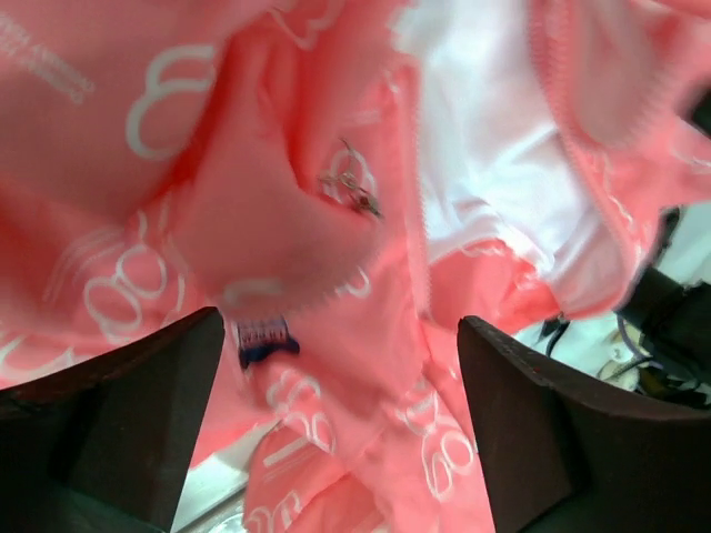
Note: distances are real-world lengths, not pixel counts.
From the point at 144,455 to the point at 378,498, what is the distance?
14.6 centimetres

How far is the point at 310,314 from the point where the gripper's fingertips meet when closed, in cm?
5.7

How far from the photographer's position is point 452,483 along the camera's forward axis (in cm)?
23.6

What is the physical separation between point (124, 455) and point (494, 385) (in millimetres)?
86

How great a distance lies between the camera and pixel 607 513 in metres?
0.065

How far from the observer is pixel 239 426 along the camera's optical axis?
19.2 centimetres

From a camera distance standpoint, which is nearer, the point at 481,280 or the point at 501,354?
the point at 501,354

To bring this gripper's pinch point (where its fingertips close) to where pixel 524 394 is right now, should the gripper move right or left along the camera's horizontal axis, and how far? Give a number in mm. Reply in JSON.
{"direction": "right", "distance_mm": 41}

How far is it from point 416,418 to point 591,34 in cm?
19.8

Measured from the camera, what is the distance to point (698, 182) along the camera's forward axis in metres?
0.321

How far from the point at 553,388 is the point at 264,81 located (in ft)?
0.306

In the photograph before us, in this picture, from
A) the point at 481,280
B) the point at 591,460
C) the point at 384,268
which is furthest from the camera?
the point at 481,280

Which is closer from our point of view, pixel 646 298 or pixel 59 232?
pixel 59 232

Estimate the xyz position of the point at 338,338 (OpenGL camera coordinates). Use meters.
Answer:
(-0.008, -0.032, -0.208)

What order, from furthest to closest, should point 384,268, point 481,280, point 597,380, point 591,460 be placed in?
1. point 481,280
2. point 384,268
3. point 597,380
4. point 591,460

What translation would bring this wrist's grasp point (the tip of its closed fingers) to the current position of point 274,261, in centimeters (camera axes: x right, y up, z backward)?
(-1.8, 1.9, 1.8)

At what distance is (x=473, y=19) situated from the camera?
0.175 meters

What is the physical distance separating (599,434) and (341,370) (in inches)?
6.00

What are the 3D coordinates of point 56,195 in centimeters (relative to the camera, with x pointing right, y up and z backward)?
(-7.1, 1.8, -10.2)

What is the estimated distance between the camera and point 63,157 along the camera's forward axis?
0.093m

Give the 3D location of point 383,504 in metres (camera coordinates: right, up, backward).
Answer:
(0.014, -0.115, -0.212)

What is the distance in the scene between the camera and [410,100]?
0.173 metres

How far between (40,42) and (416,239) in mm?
164

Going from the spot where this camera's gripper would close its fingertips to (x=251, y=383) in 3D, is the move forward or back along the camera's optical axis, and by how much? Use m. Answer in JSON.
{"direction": "forward", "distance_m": 0.038}

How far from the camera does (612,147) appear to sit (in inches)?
9.11

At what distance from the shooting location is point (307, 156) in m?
0.119

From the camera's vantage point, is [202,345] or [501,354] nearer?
[501,354]
